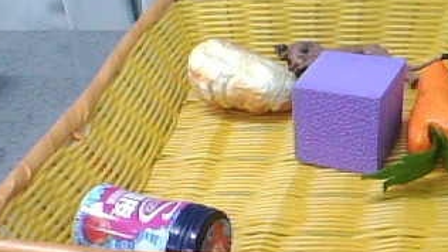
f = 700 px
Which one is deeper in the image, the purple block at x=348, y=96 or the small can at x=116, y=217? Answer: purple block
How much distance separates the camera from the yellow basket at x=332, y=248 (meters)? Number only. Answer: 0.410
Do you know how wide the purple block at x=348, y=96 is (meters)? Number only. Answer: 0.078
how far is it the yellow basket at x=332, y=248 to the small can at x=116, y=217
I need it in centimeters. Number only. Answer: 12.9
